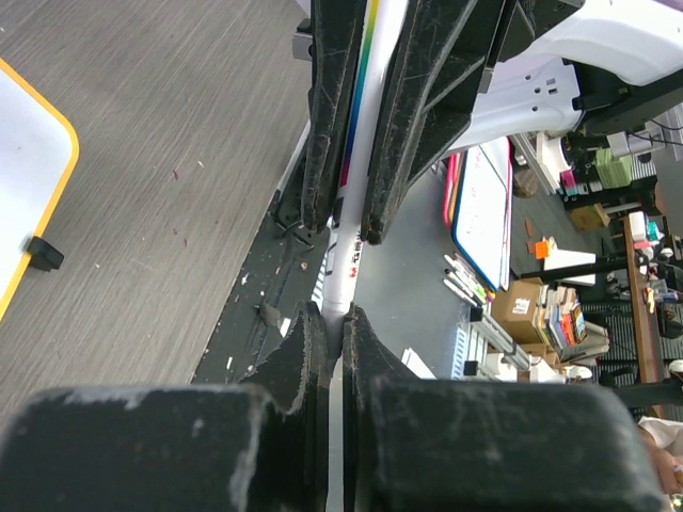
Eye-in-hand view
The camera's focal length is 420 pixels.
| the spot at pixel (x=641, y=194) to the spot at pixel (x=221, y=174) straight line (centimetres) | 515.0 |
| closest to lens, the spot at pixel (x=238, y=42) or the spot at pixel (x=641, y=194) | spot at pixel (x=238, y=42) |
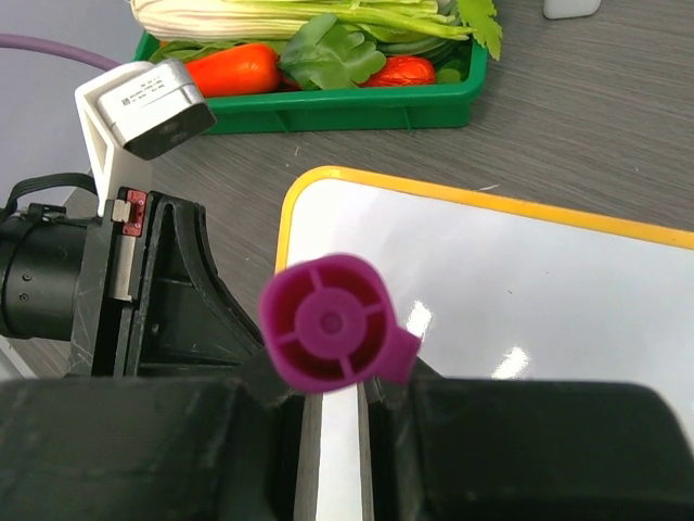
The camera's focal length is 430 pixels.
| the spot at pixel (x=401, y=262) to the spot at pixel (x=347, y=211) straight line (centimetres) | 3.3 |
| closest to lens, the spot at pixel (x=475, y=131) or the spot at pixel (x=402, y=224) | spot at pixel (x=402, y=224) |
